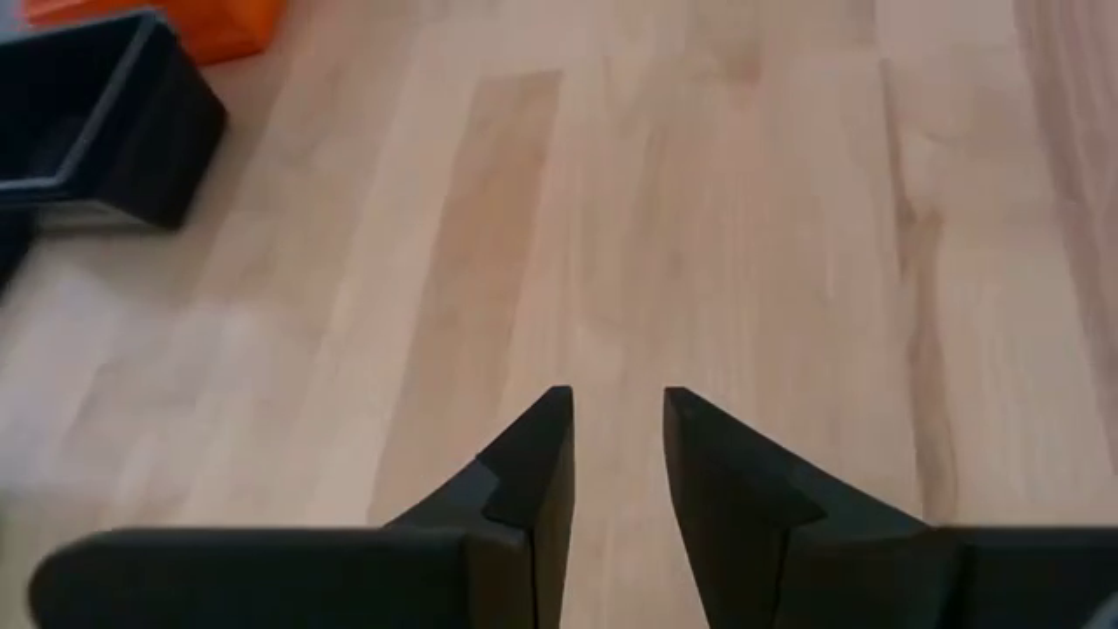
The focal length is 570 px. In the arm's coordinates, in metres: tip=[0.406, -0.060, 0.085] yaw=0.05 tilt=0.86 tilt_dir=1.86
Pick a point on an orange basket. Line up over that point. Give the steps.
Orange basket: pixel (227, 27)
Going straight down, the gripper lands at: (669, 502)
Offset right in the image ~ -0.247 m
Offset up in the image ~ 0.292 m
Image right, in the arm's axes = (cos(yaw), sin(yaw)) = (cos(0.05), sin(0.05)) = (0.999, 0.050)
Image up, in the arm's axes = (-sin(yaw), cos(yaw)) = (-0.050, 0.999)
Move = offset right * image right + offset up * image up = -0.247 * (0.999, 0.050) + 0.292 * (-0.050, 0.999) = (-0.261, 0.279) m
New position = tip + move = (0.406, -0.060) + (-0.261, 0.279) = (0.145, 0.219) m
Distance to move = sqrt((-0.261)**2 + 0.279**2) = 0.382 m
Lined up before the move (within 0.02 m)? 0.382 >= 0.02, so no
